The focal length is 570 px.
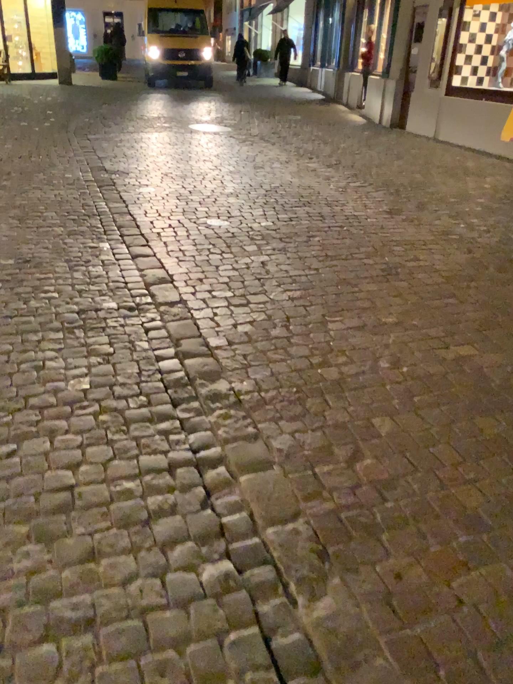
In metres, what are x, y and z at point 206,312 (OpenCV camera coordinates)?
(-0.27, -0.12, 3.03)

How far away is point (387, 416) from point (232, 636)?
3.65 feet

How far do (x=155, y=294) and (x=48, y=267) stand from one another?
798mm

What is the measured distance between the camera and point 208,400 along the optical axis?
7.54 feet

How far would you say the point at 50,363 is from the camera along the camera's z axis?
2.46 m

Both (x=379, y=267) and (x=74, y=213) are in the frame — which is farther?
(x=74, y=213)

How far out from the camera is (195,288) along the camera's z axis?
332 cm

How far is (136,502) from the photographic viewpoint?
176 cm

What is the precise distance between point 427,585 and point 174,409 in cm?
112

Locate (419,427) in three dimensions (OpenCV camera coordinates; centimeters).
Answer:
(63, 36, 218)

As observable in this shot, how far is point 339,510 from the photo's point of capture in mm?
1774

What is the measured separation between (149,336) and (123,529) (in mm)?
1239

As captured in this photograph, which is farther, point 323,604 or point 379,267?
point 379,267

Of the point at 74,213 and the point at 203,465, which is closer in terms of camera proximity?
the point at 203,465

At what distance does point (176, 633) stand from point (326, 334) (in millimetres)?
1739

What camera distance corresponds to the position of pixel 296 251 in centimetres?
402

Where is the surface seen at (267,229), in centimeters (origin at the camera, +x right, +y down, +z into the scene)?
(9, -82, 445)

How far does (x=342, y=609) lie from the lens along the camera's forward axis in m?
1.46

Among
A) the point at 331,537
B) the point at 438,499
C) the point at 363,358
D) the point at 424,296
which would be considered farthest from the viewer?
the point at 424,296

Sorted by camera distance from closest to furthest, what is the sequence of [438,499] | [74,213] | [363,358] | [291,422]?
[438,499] → [291,422] → [363,358] → [74,213]

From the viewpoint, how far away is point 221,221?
458cm

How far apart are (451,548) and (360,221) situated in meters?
3.52

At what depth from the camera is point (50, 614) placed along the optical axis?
1382 millimetres
